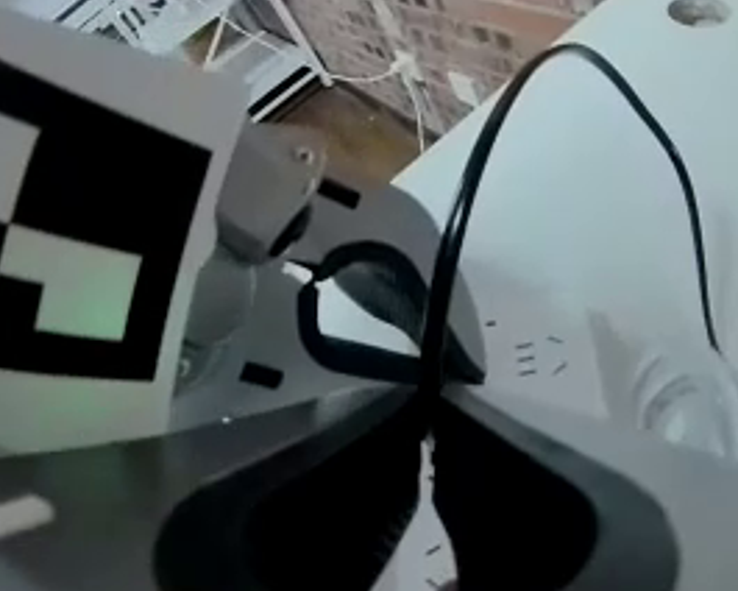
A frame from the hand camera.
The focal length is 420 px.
what depth is the spot at pixel <407, 107> at
(in centimeters)
Estimated at 131.9 cm.
Of the spot at pixel <611, 126> and the spot at pixel <655, 202>, which one is farther from the camera?
The spot at pixel <611, 126> is the farther one.
Distance from camera to the spot at pixel <725, 40>: does it exceed 9 cm? Answer yes or no.
Yes.
